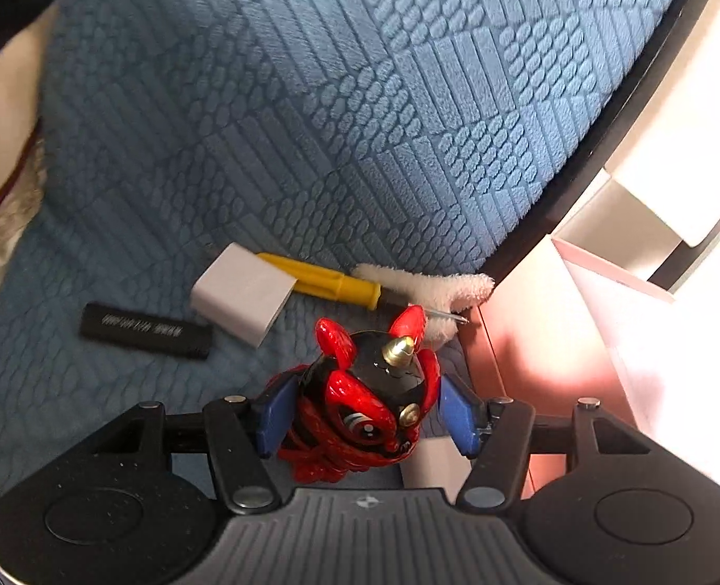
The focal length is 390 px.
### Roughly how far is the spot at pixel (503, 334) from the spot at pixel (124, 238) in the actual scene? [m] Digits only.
0.291

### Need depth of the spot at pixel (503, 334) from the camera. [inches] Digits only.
11.5

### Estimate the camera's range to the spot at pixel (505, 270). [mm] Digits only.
307

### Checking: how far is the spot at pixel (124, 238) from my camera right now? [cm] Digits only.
23.4

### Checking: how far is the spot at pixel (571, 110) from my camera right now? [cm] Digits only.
21.8

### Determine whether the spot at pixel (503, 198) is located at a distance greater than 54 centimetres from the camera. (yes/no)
No

